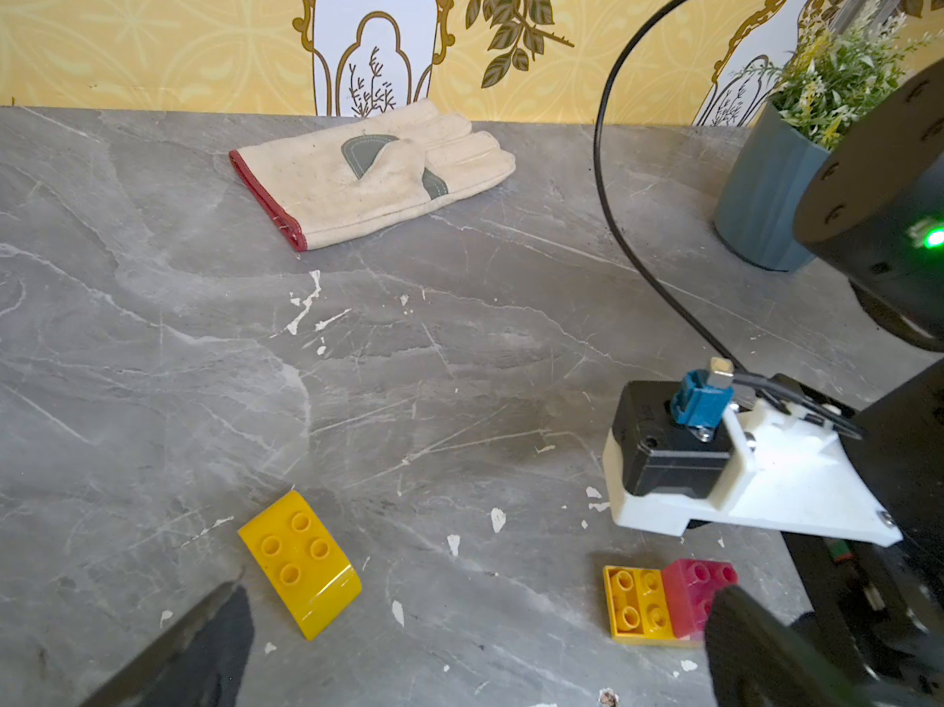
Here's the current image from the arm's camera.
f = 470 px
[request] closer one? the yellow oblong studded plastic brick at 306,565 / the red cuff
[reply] The yellow oblong studded plastic brick
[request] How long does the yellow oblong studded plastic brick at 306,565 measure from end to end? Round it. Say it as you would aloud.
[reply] Six centimetres
